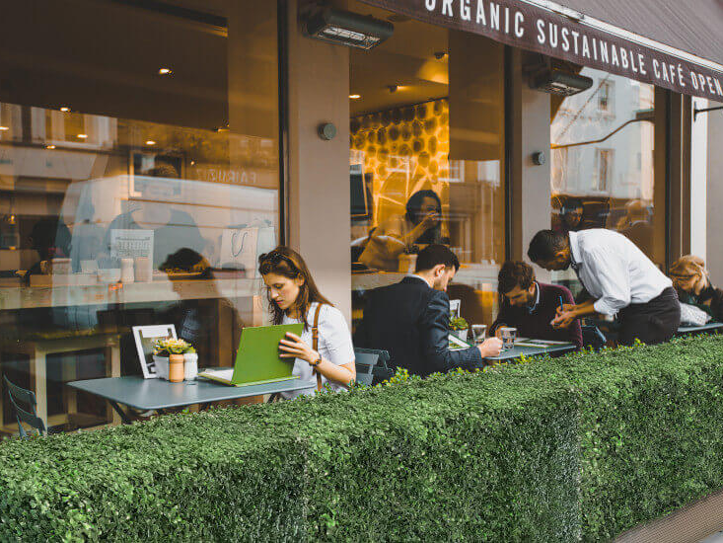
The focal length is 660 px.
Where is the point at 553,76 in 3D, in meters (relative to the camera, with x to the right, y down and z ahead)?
(1.95, -1.97, 6.68)

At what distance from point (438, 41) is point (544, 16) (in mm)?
3091

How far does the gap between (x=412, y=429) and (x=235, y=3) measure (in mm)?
4200

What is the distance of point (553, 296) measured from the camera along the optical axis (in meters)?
5.16

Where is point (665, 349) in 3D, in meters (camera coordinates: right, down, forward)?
(1.59, 0.41, 3.46)

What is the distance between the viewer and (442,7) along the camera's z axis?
10.4 feet

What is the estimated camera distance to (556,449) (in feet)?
8.20

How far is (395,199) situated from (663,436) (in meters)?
4.06

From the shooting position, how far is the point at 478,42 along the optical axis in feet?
22.2

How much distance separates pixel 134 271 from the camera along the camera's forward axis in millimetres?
4906

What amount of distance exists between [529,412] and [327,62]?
144 inches

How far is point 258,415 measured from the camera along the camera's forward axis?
2.15m

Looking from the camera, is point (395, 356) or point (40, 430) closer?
point (40, 430)

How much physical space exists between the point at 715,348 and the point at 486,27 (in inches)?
83.3

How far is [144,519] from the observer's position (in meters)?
1.54

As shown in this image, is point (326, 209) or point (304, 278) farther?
point (326, 209)

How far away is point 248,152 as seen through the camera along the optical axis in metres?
5.26

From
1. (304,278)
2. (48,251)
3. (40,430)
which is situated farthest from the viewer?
(48,251)

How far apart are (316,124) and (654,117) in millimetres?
5549

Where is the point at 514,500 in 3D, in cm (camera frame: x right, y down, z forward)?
(55, 82, 236)

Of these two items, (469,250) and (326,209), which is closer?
(326,209)

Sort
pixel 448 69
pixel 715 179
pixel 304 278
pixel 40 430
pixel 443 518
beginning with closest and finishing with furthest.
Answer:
pixel 443 518 < pixel 40 430 < pixel 304 278 < pixel 448 69 < pixel 715 179

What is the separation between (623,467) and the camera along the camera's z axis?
2798mm
